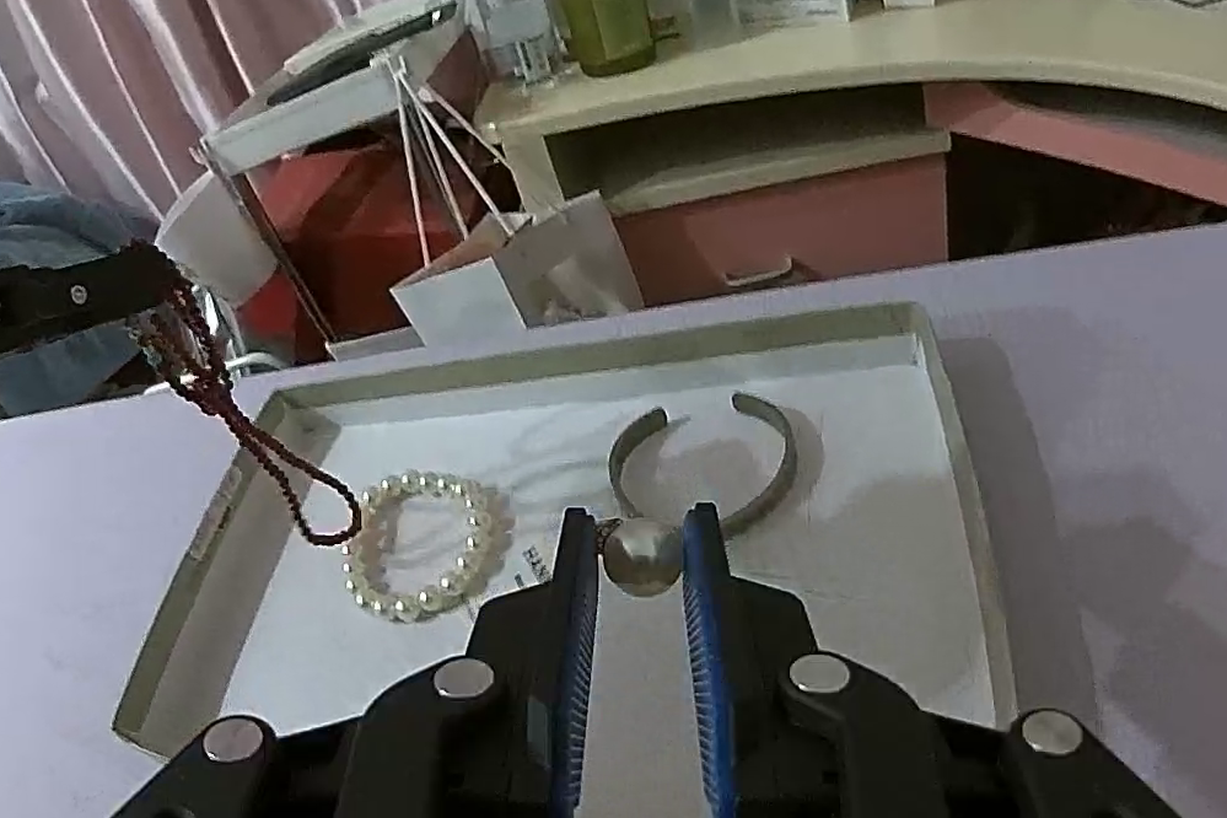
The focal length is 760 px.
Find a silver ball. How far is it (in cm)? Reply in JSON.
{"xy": [645, 554], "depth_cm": 11.4}
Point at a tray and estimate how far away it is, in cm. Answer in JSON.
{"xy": [877, 538], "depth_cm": 23.1}
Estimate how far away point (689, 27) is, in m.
0.645
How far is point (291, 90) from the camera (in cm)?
64.5
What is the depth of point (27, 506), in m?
0.379
